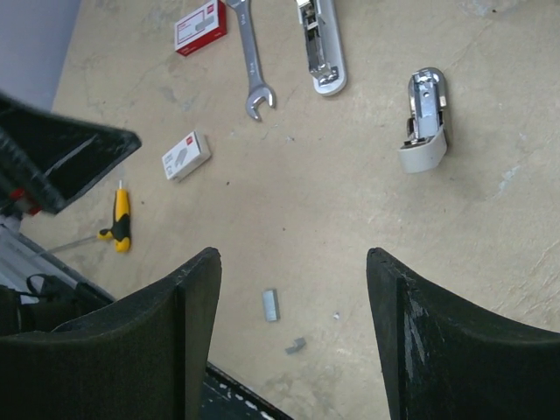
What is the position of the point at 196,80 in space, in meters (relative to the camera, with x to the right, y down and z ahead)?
(-0.095, -0.148, 0.442)

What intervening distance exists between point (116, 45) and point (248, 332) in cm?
44.6

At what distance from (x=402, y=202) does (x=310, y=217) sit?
0.082 meters

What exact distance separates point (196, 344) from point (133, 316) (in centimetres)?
3.6

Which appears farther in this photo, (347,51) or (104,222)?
(104,222)

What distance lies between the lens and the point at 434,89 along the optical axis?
0.269 metres

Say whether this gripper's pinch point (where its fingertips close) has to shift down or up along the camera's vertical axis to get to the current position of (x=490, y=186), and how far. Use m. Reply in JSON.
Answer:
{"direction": "up", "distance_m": 0.034}

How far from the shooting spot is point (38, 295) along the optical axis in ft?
1.805

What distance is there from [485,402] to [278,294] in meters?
0.288

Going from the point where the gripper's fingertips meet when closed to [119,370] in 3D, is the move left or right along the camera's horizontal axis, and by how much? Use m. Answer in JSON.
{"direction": "left", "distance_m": 0.033}

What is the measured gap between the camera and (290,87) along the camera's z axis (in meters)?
0.364

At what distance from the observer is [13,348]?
45mm

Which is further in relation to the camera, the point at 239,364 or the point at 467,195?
the point at 239,364

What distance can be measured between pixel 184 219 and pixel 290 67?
0.195 metres

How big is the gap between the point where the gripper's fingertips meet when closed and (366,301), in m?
0.167

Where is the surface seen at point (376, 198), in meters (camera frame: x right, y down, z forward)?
(0.078, -0.009, 0.301)

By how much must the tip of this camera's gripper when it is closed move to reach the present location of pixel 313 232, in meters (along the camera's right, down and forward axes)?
(0.024, 0.002, 0.180)

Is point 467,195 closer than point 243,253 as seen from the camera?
Yes

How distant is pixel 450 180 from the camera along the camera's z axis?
0.889 feet

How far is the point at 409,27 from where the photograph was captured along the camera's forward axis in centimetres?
30.5

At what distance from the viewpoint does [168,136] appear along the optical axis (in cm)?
45.6

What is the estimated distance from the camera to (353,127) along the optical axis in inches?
12.63

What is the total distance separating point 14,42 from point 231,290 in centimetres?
55.6

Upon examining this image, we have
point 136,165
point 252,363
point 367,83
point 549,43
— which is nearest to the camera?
point 549,43

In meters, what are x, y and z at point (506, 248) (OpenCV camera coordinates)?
(0.151, 0.025, 0.245)

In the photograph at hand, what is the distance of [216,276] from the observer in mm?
140

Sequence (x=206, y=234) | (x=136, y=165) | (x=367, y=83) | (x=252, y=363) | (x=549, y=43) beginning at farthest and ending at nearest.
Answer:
(x=136, y=165) > (x=206, y=234) > (x=252, y=363) > (x=367, y=83) > (x=549, y=43)
